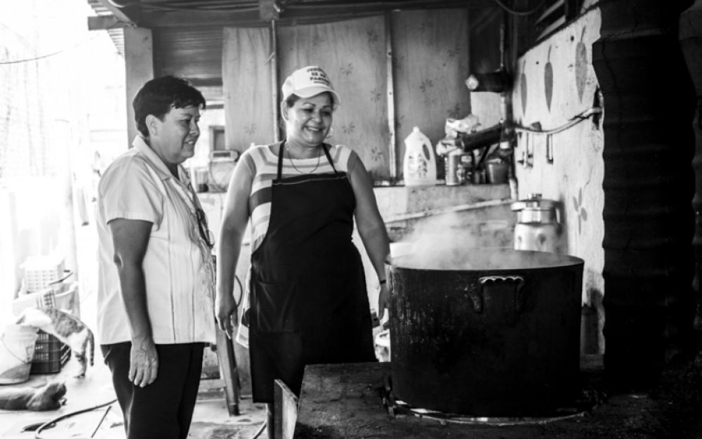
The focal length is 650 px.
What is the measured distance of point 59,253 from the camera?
9.09m

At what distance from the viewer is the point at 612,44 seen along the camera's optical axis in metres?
2.30

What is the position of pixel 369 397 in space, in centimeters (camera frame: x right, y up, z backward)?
(7, -66, -241)

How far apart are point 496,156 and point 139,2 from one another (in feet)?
11.3

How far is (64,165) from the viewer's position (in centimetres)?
941

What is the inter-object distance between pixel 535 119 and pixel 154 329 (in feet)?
11.3

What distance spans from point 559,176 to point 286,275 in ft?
7.20

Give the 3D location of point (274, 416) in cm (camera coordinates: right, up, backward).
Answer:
(-40, -102, -336)

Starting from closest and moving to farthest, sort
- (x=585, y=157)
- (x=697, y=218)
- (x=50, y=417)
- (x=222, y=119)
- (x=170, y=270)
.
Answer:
1. (x=697, y=218)
2. (x=170, y=270)
3. (x=585, y=157)
4. (x=50, y=417)
5. (x=222, y=119)

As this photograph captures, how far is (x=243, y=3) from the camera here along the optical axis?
6246 millimetres

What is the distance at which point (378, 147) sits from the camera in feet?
20.6

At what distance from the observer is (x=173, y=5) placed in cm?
608

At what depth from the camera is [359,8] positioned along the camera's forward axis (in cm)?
628

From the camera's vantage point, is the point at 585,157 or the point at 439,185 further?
the point at 439,185

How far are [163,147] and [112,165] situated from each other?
246 millimetres

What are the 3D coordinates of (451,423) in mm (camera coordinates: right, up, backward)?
(330, -668, -2123)

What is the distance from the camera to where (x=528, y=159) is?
16.9 feet

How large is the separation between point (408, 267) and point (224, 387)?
13.4ft

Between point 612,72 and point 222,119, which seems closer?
point 612,72

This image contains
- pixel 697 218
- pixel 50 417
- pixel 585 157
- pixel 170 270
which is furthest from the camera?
pixel 50 417

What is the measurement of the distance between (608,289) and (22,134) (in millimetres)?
8076

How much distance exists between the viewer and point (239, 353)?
19.7ft

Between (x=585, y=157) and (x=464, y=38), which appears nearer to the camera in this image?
(x=585, y=157)
